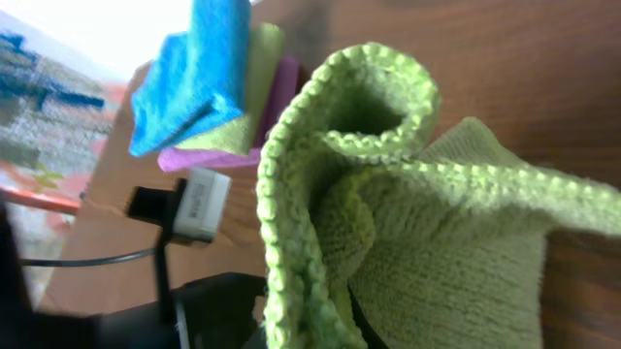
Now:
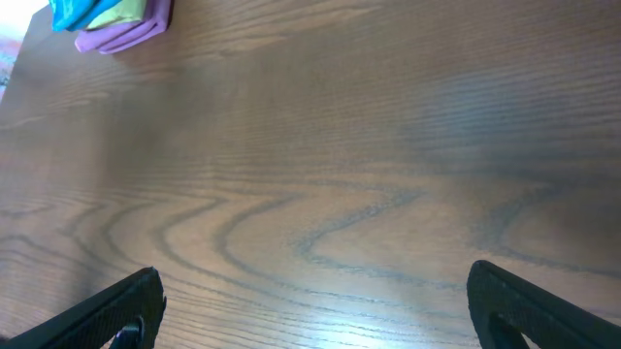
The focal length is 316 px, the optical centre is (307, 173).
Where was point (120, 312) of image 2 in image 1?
on the gripper
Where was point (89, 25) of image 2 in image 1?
[177, 146]
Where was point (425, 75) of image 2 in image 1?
out of view
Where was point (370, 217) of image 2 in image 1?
out of view
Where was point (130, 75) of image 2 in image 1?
[223, 217]
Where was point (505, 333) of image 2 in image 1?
on the gripper
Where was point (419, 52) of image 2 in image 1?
out of view
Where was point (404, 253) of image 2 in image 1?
out of view
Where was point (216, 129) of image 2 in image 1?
out of view
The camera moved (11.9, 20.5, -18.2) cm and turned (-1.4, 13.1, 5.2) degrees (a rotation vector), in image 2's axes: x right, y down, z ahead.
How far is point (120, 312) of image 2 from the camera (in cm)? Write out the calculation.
In image 1: it moves with the camera, so can't triangulate
Estimated depth ≈ 7.6 cm
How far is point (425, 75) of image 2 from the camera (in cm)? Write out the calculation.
In image 1: out of view, so can't triangulate
Estimated depth ≈ 25.4 cm
